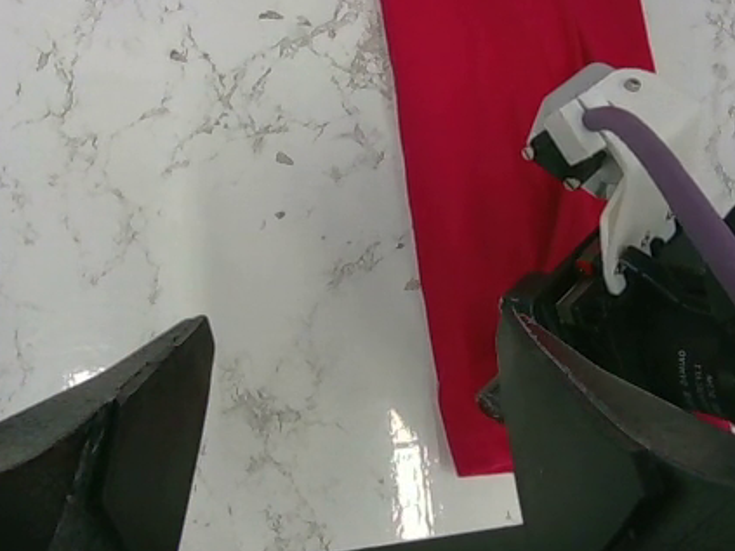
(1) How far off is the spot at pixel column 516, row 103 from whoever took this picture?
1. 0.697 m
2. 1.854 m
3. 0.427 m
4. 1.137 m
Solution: 3. 0.427 m
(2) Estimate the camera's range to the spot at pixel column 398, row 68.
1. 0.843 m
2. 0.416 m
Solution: 2. 0.416 m
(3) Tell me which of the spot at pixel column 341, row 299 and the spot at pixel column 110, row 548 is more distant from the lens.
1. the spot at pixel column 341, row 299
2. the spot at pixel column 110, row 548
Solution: 1. the spot at pixel column 341, row 299
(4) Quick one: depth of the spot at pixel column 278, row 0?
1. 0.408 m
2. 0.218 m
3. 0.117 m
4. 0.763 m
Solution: 1. 0.408 m
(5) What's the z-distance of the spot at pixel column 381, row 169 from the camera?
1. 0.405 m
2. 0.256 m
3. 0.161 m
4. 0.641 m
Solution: 1. 0.405 m
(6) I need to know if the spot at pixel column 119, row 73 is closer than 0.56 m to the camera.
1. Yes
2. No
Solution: 1. Yes
